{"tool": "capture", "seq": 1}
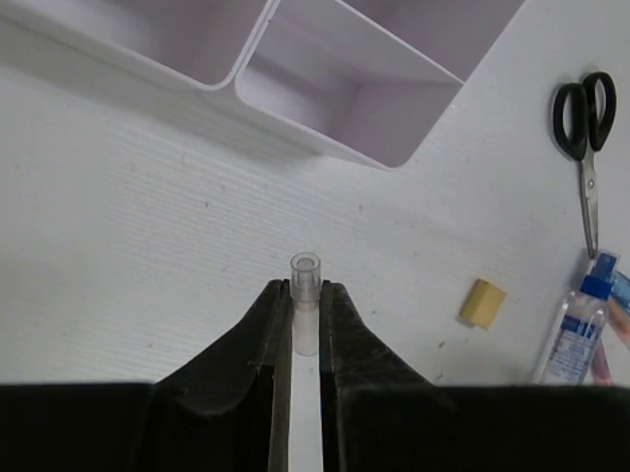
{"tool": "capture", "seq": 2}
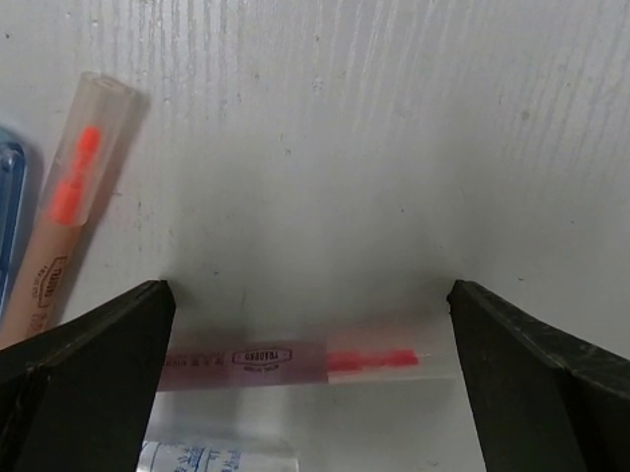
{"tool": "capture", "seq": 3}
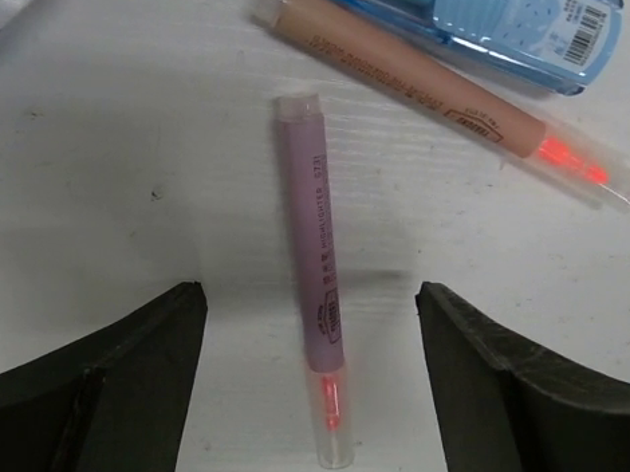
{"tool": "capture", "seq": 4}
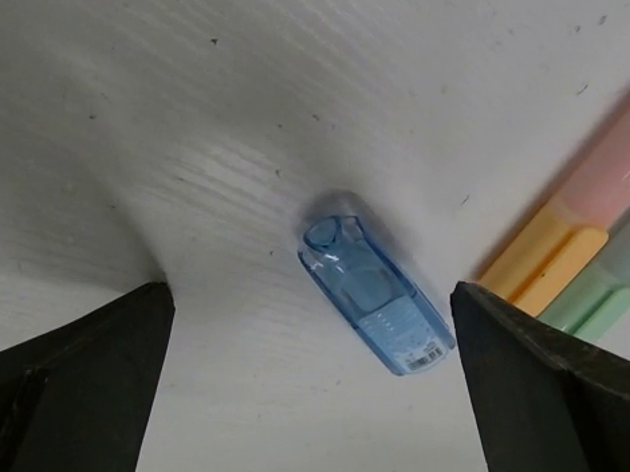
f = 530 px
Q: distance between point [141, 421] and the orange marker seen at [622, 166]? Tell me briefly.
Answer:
Looks like 5.8 inches.
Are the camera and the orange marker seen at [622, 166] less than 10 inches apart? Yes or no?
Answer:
yes
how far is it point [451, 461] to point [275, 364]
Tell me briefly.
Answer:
approx 6.6 inches
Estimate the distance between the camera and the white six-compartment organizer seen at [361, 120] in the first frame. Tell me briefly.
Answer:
About 11.6 inches.
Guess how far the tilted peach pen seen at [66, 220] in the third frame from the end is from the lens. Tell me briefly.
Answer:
Estimated at 5.4 inches.
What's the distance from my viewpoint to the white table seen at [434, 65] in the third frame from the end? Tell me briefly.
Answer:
Around 5.0 inches.
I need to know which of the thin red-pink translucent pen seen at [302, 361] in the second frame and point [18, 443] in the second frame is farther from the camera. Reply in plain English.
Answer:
The thin red-pink translucent pen seen at [302, 361] in the second frame, I'd say.
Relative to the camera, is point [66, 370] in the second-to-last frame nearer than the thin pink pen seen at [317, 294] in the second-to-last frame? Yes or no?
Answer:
yes
